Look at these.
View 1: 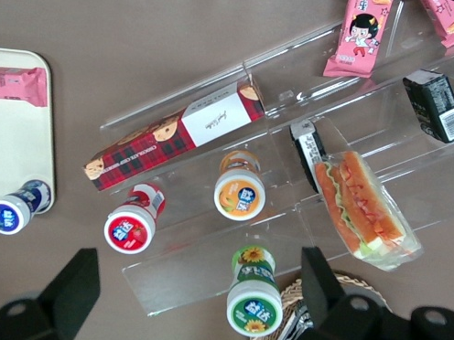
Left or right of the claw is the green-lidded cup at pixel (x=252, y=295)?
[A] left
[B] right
B
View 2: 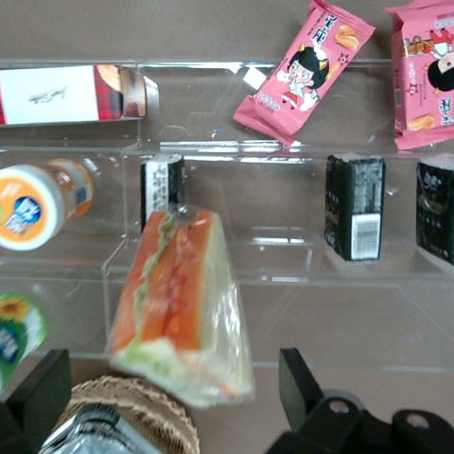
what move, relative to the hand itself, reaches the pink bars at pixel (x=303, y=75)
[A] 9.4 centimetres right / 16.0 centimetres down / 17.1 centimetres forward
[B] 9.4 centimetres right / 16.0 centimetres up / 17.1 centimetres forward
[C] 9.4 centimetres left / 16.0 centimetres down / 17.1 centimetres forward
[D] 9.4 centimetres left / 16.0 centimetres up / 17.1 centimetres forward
B
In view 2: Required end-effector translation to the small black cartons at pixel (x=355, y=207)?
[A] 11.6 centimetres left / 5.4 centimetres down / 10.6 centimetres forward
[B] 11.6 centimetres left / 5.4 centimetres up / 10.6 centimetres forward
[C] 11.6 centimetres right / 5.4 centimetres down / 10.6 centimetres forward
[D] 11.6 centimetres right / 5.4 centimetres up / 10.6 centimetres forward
D
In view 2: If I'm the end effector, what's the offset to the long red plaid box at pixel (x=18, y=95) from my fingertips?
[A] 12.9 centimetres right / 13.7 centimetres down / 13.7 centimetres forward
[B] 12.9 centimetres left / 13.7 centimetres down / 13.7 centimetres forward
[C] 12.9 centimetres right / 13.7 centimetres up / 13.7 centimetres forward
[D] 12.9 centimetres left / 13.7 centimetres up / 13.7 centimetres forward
D
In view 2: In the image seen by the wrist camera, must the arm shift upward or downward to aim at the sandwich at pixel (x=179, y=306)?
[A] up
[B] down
A
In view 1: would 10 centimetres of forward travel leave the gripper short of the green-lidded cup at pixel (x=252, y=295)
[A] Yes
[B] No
A
